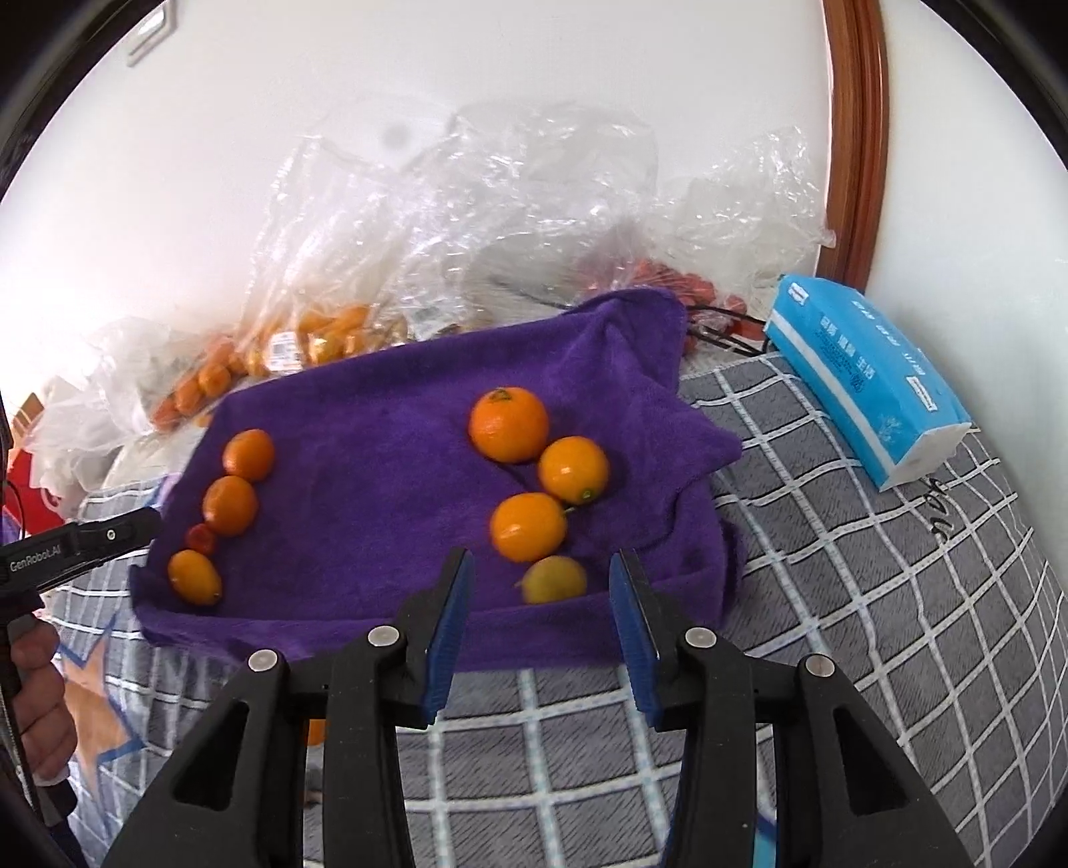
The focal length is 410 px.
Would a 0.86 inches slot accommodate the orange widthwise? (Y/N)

N

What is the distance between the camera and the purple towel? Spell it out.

Ten inches

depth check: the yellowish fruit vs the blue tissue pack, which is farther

The blue tissue pack

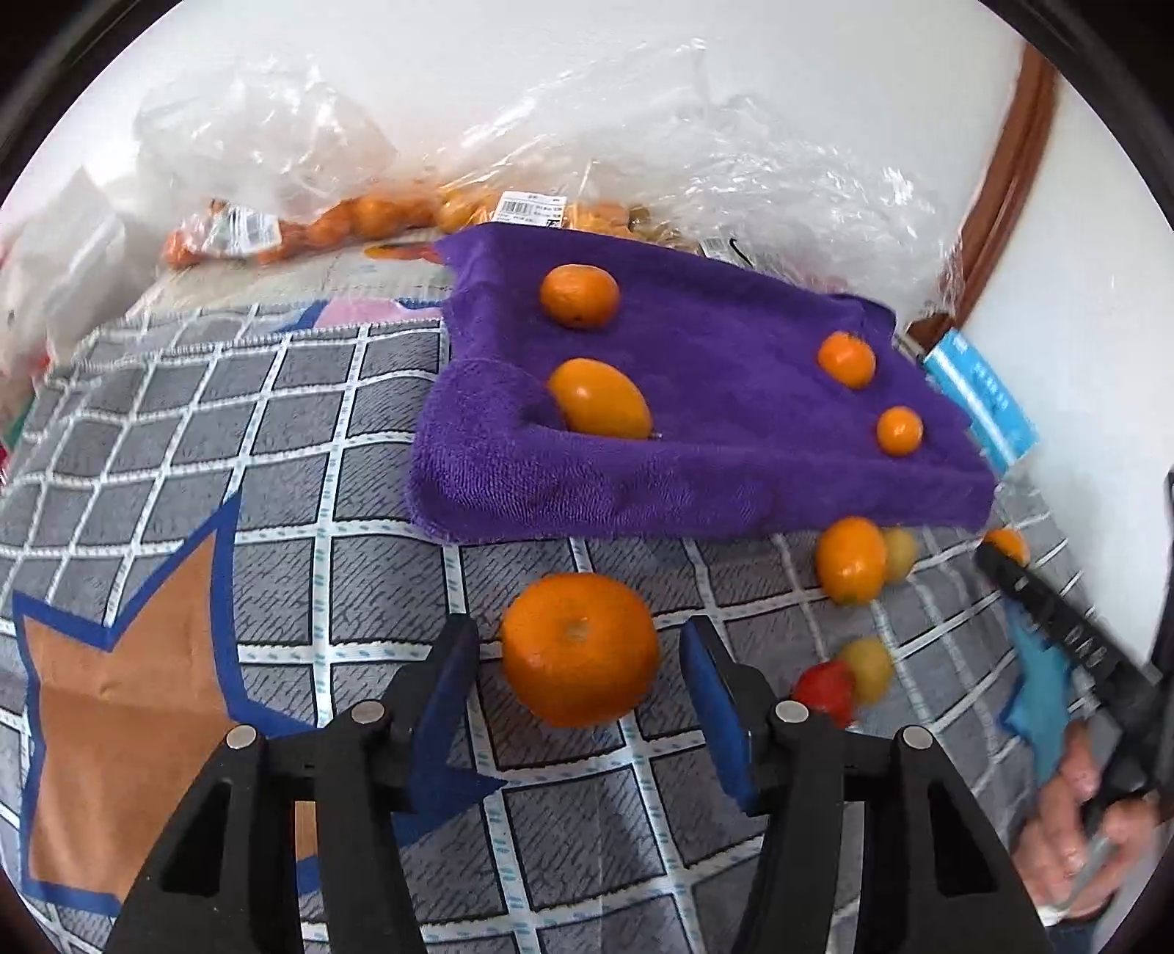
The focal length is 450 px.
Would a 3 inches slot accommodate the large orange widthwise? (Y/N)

Y

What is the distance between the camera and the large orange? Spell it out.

Four inches

